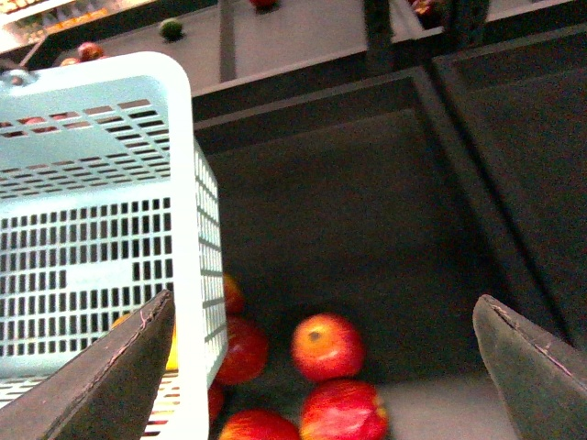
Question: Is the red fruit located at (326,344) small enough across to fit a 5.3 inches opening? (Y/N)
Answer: Y.

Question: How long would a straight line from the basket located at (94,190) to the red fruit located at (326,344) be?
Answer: Best guess: 13.3 inches.

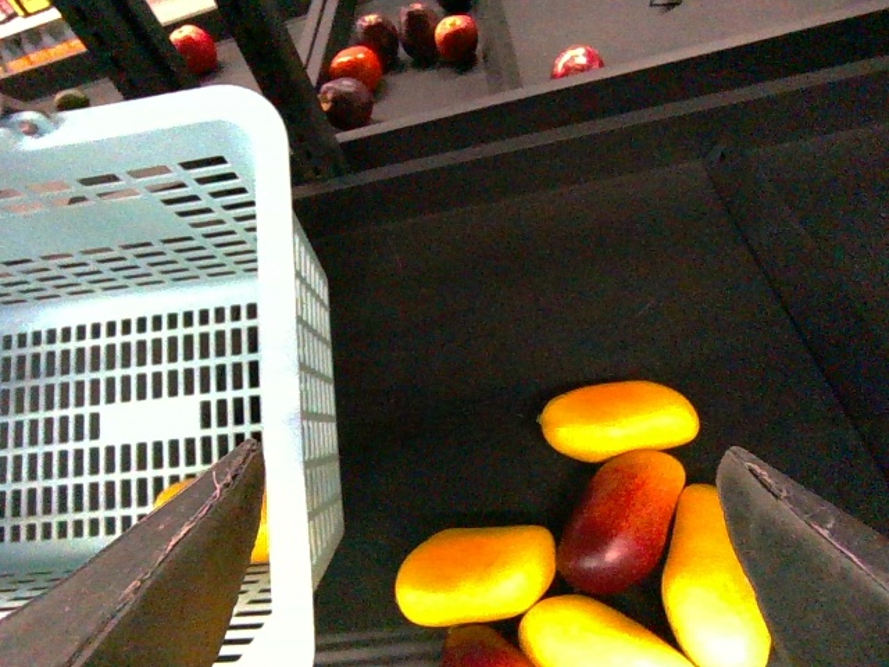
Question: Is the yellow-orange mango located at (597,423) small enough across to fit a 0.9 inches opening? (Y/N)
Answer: N.

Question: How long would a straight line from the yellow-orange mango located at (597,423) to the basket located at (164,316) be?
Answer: Best guess: 14.4 inches.

